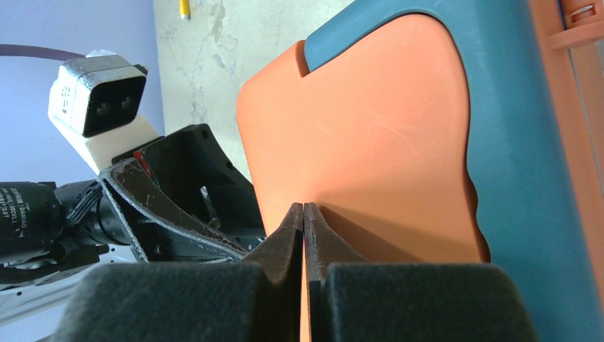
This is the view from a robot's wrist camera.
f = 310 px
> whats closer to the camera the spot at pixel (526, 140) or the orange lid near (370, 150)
Going with the spot at pixel (526, 140).
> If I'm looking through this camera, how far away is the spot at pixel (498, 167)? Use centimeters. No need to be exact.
That's 9 cm.
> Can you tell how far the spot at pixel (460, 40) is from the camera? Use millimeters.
Estimated at 86 mm.
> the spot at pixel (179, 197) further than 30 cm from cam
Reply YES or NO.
NO
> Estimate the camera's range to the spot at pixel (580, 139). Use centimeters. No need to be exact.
The depth is 9 cm.
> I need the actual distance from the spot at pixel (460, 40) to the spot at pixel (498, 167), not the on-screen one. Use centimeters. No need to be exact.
Somewhere around 4 cm.
